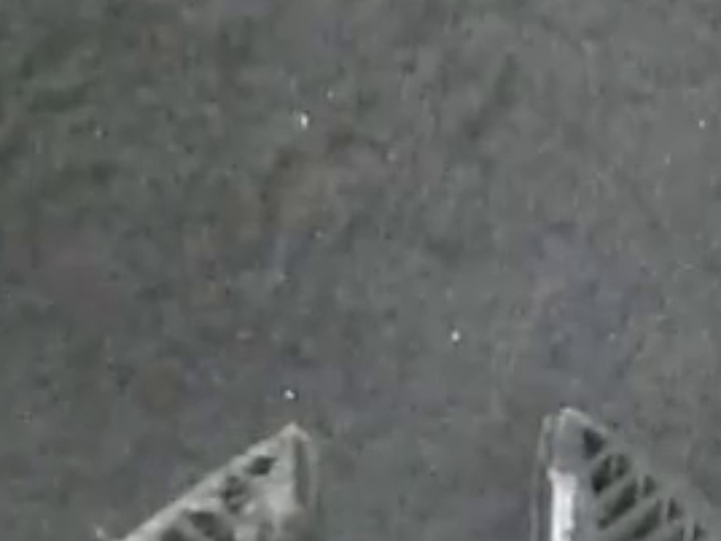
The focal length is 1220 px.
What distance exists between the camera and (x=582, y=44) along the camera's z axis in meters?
0.183

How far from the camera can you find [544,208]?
17.8cm

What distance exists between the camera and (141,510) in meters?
0.170

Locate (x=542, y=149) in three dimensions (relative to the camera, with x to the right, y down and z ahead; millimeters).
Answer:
(27, -18, 180)

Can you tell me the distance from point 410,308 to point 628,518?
0.067 metres

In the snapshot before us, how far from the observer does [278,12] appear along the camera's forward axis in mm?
183

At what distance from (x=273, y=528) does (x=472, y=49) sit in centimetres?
9.1

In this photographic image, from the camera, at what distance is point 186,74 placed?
0.593 feet

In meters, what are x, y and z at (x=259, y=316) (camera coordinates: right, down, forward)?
(-0.014, 0.007, 0.175)

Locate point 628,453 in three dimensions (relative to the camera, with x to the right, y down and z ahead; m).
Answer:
(0.027, 0.019, 0.123)

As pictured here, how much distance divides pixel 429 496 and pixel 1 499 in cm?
5.9

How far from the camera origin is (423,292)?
0.576ft

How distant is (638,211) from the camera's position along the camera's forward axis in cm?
17.8

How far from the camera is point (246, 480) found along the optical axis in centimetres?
12.1

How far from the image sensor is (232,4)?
18.3 cm

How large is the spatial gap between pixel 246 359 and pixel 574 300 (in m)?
0.048

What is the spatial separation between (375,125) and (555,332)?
0.040 meters
